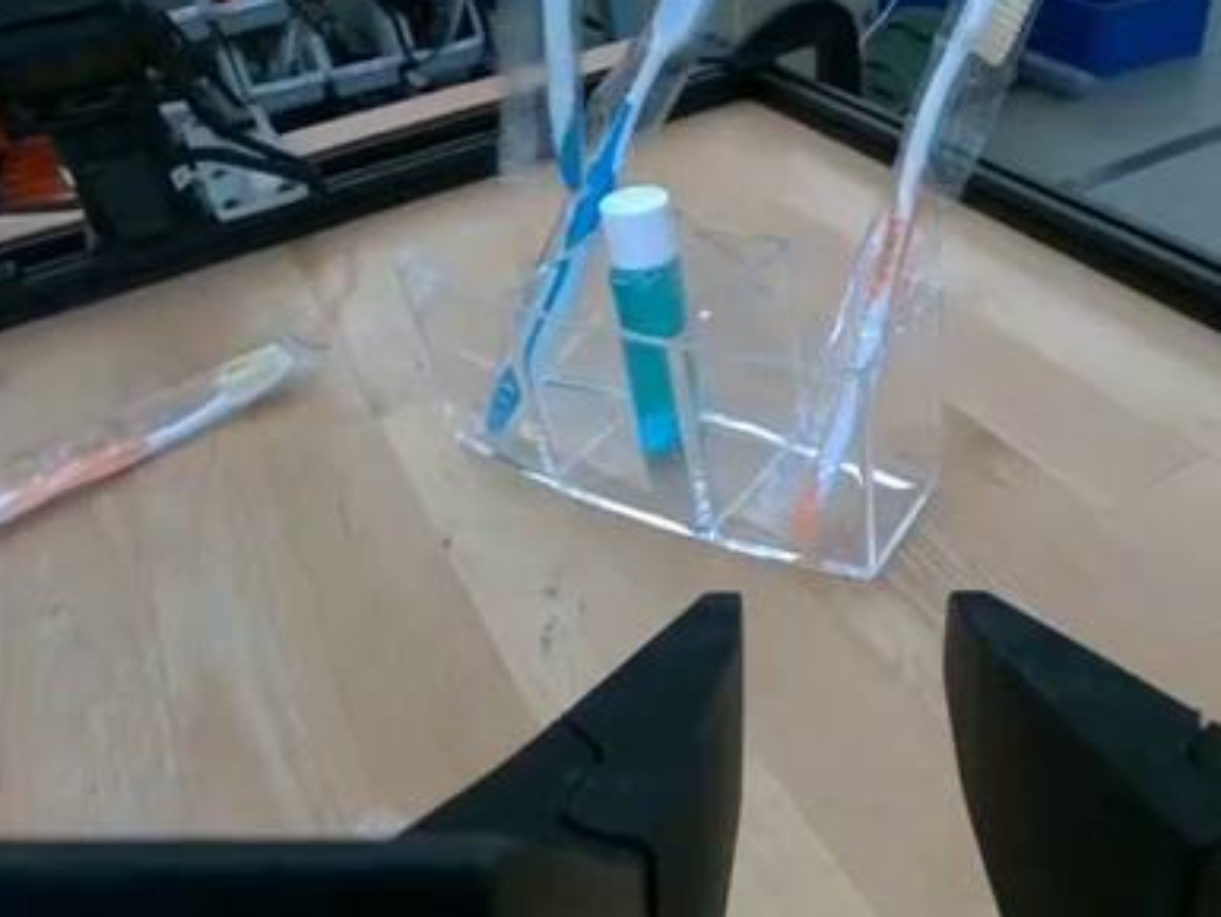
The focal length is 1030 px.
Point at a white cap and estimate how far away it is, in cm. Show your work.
Position in the image: (635, 214)
Edges: (632, 189), (645, 268)
Size in pixels = √((645 − 632)² + (268 − 189)²) = 80 px
Actual size ≈ 2.5 cm
Depth = focal length × actual size / size in pixels = 1030 × 2.5 / 80 = 32.2 cm
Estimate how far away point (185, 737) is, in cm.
30.0
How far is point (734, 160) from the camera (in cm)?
60.5
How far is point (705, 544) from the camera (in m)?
0.34
